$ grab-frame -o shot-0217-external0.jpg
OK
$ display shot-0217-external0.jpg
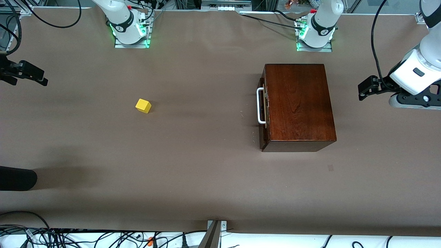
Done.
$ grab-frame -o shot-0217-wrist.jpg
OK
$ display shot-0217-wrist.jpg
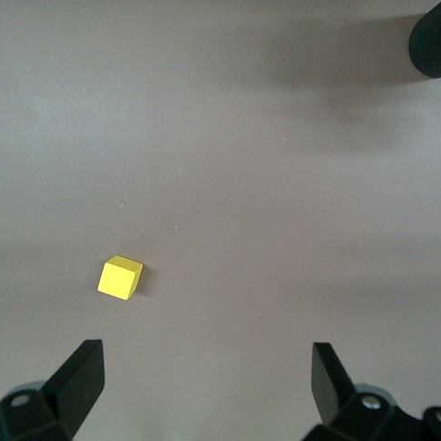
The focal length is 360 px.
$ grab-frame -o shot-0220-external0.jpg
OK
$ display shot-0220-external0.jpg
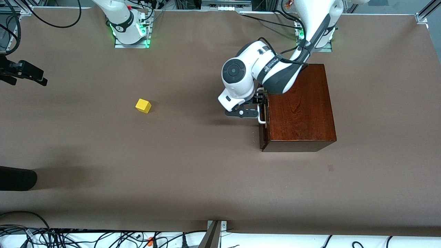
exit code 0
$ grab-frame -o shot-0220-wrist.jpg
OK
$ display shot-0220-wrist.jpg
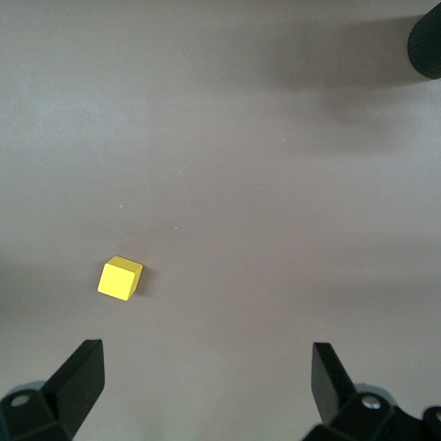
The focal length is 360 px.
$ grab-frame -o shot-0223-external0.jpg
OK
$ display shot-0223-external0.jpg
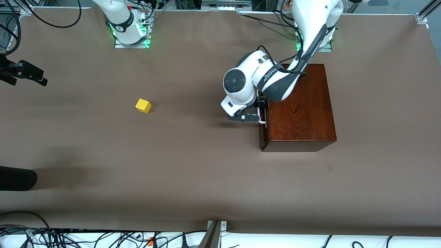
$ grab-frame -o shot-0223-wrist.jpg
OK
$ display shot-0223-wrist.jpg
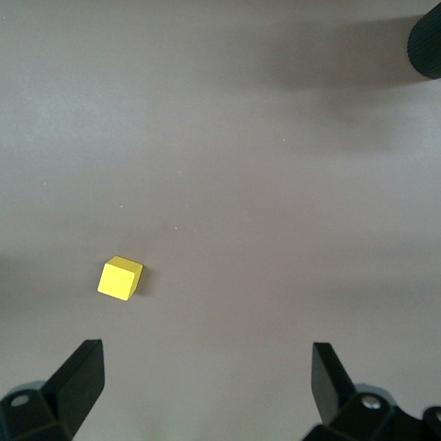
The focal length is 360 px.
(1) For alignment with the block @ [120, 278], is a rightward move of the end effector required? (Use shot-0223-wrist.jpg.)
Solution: no
